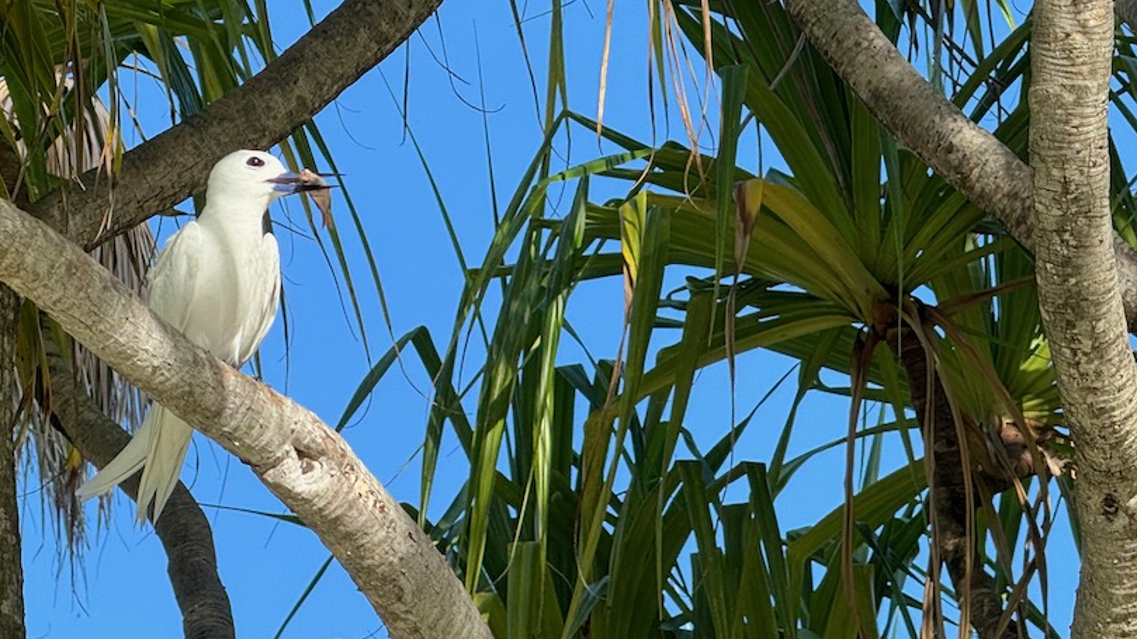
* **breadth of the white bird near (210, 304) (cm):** 11
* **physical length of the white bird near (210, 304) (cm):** 32
